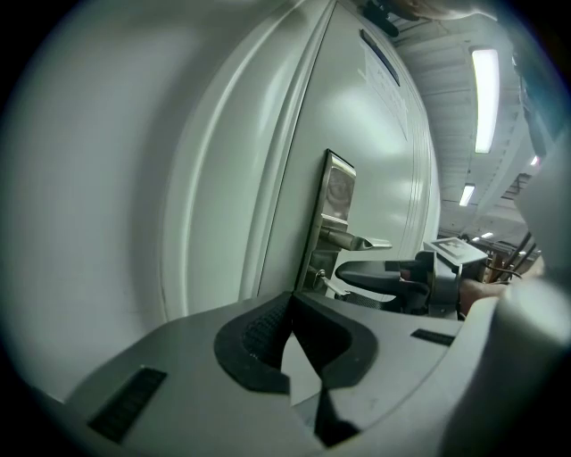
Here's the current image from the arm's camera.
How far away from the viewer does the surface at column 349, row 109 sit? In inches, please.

Estimated at 7.6in.

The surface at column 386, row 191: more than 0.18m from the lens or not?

yes

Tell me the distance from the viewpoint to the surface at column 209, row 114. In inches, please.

It's 3.3in away.

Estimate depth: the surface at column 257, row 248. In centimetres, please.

Estimated at 15.3cm.

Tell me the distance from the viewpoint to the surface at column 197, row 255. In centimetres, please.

That's 10.8cm.

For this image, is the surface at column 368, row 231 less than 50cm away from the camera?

yes

